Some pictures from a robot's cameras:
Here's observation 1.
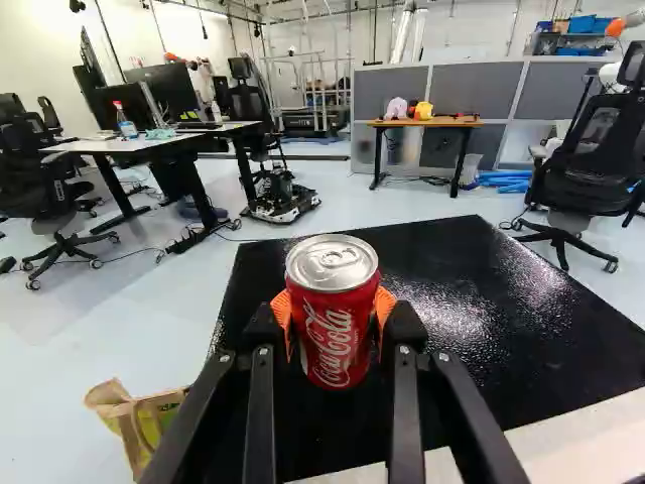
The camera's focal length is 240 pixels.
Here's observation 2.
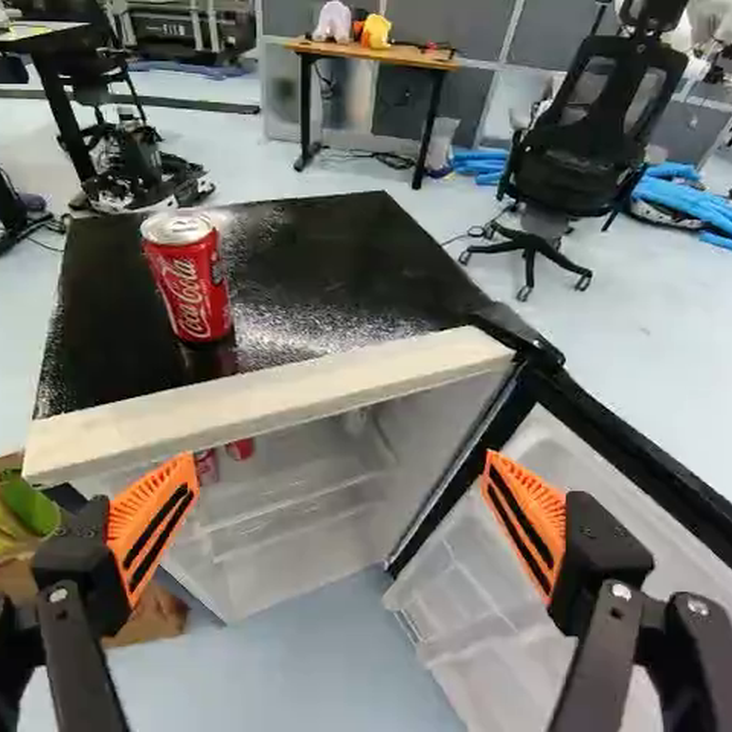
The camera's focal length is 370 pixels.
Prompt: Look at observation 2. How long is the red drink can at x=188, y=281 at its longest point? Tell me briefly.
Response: Roughly 11.4 centimetres.

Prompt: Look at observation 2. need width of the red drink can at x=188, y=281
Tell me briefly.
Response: Around 5.6 centimetres, I'd say.

